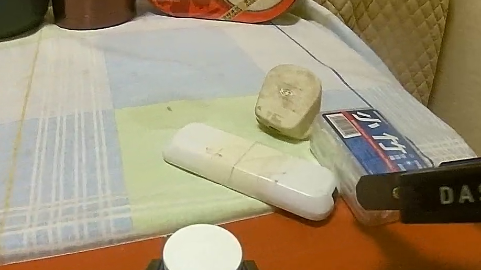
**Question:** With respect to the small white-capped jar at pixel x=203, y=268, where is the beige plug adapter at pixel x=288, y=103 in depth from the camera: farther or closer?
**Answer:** Farther.

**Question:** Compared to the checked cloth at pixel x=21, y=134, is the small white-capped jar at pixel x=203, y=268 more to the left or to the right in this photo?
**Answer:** Right.

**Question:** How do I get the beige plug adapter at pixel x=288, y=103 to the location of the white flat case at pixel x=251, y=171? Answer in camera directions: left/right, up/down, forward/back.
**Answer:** Left by 3.1 centimetres, then down by 4.8 centimetres, then back by 4.1 centimetres.

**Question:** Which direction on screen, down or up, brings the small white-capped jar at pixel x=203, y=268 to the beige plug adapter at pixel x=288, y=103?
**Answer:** Up.

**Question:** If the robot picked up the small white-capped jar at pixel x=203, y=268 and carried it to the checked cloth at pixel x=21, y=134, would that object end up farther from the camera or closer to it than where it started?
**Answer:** Farther.

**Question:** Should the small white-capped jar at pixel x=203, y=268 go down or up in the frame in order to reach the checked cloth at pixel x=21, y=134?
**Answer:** Up.

